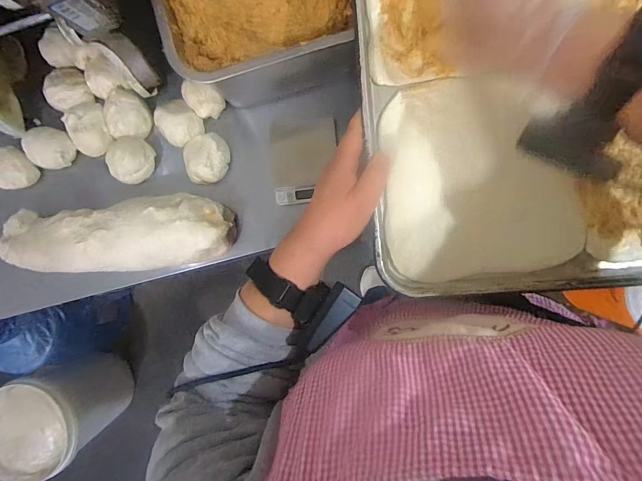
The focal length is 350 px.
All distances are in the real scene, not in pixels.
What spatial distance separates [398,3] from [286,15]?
0.154 metres

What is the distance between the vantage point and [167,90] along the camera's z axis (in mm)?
565

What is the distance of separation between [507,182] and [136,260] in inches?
18.79

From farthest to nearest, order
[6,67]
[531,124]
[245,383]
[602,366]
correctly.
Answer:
[6,67], [245,383], [531,124], [602,366]

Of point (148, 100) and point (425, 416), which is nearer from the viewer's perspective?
point (425, 416)

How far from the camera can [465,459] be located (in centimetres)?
18.2

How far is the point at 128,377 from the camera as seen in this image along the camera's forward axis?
128.7 cm

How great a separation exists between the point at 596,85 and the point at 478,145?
0.115 metres

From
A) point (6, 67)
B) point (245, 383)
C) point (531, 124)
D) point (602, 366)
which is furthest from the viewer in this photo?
point (6, 67)

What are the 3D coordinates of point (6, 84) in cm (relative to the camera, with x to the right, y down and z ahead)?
(-48.9, -24.4, 53.5)

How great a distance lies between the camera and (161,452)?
29.0 cm

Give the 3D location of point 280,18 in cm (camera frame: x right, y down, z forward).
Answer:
(-5.0, -27.9, 42.9)

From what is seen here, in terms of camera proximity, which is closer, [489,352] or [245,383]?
[489,352]

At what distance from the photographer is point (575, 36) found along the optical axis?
229 millimetres

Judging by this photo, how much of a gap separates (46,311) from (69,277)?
11.7 centimetres

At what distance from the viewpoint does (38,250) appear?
0.500 metres

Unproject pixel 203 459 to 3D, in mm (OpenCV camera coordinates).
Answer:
(-86, 159, 258)

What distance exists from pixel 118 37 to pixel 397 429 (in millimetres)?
537

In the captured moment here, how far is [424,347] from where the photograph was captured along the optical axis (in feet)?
0.866

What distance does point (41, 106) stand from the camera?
1.928ft

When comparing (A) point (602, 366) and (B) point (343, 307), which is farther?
(B) point (343, 307)

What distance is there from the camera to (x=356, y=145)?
32.6 centimetres

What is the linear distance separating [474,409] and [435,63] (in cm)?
30.3
